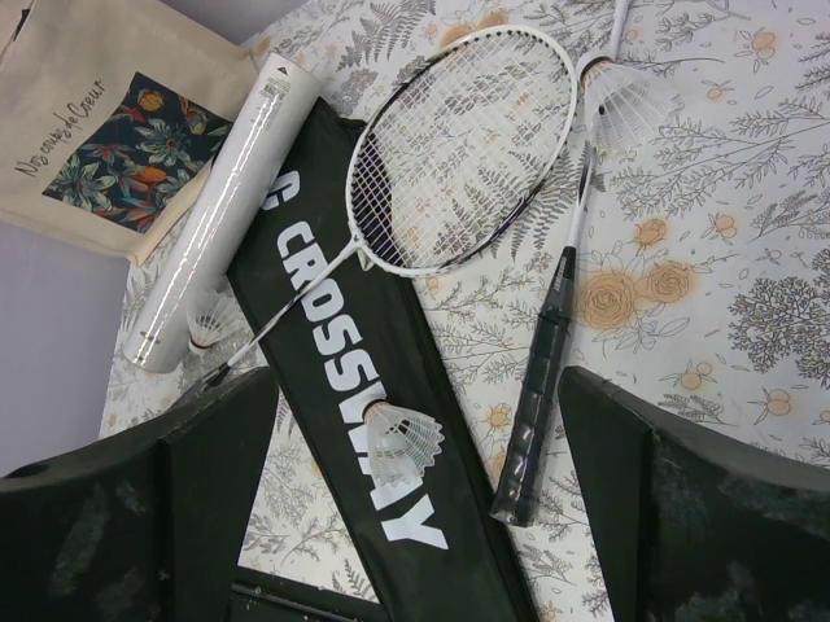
The length of the long white tube at pixel x=280, y=100 is what? Answer: 38.4 cm
Is the long white tube at pixel x=280, y=100 small enough across to fit a 3 cm opening? Return a boolean. Answer: False
How wide should I open the fingers to get around the white plastic shuttlecock at pixel x=629, y=103? Answer: 6.3 cm
